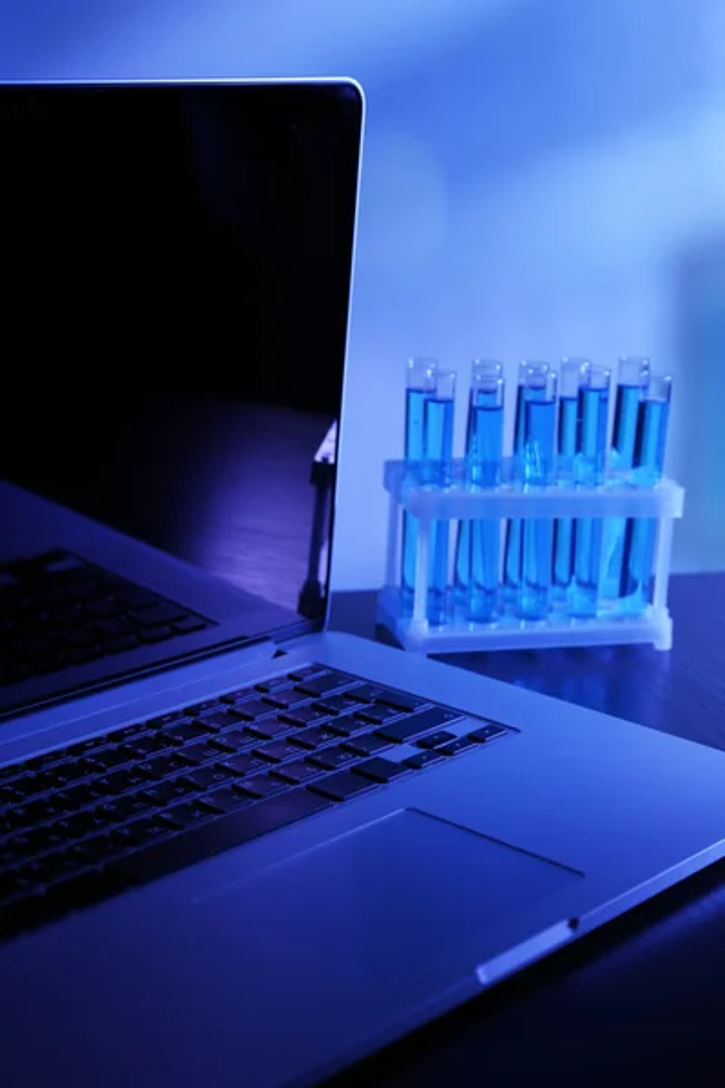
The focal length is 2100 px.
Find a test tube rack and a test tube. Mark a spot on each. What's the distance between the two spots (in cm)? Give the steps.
Test tube rack: at (504, 506), depth: about 95.8 cm
Test tube: at (486, 479), depth: about 97.0 cm
Offset across the image: about 1.5 cm
Depth offset = 97.0 - 95.8 = 1.2 cm
Total distance = sqrt(offset across the image^2 + depth offset^2) = sqrt(1.5^2 + 1.2^2) = 1.9 cm
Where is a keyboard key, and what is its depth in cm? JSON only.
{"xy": [218, 836], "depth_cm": 72.5}
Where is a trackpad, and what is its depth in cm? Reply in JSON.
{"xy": [396, 903], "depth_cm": 69.0}
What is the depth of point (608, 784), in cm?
77.5
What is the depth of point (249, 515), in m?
0.912
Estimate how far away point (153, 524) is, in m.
0.904
